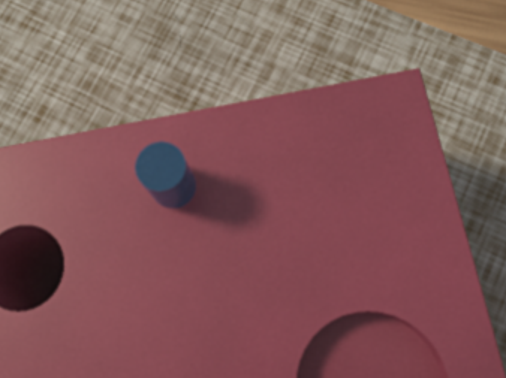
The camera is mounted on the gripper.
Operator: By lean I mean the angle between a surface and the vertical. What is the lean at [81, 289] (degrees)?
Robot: 90 deg
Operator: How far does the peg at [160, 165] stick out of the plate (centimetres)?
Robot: 2.3 cm
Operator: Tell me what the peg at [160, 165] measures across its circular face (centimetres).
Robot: 1.4 cm
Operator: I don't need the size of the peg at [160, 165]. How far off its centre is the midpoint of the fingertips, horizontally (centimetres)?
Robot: 6.2 cm
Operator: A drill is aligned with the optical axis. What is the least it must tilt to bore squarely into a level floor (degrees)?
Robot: 13 deg
